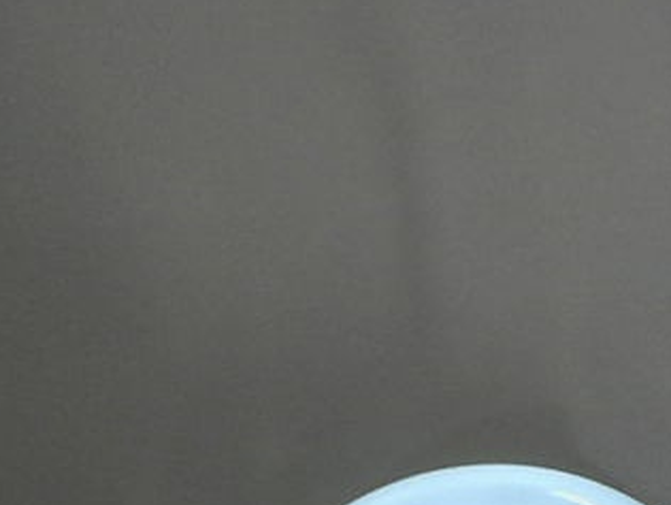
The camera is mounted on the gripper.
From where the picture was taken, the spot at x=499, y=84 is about 19.4 centimeters away.
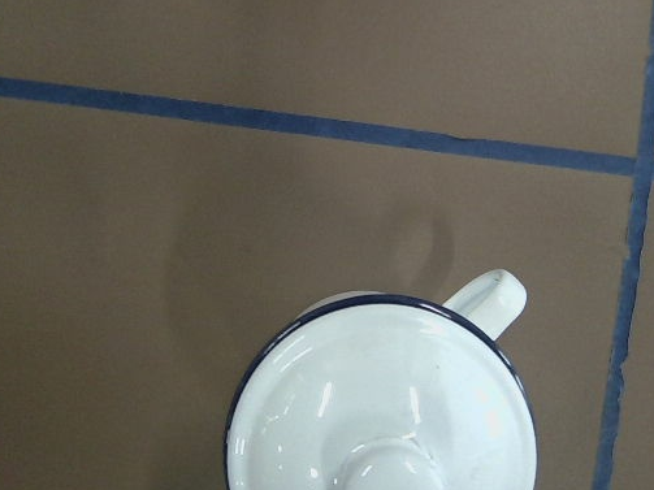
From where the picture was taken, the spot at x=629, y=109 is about 30.8 centimeters away.
